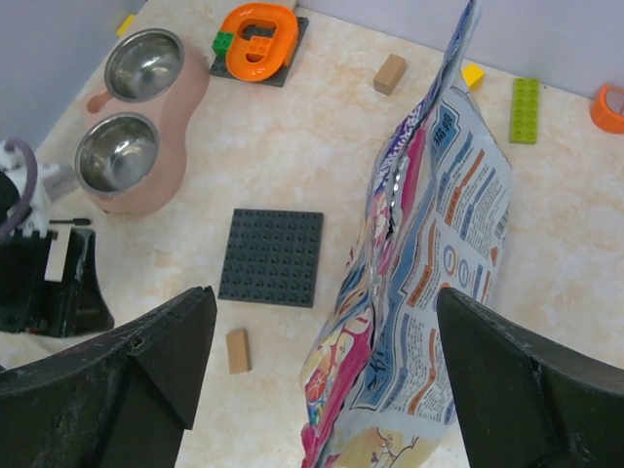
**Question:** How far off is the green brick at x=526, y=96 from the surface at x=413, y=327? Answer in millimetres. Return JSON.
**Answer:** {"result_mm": 422}

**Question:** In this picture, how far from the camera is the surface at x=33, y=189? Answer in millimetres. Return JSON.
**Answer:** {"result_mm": 342}

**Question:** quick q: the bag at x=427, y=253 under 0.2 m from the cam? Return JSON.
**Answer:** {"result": false}

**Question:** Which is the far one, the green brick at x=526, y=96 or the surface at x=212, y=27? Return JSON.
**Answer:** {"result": "surface at x=212, y=27"}

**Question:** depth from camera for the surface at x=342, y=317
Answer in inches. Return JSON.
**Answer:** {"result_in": 11.5}

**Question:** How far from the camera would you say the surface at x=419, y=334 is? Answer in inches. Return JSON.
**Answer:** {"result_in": 11.6}

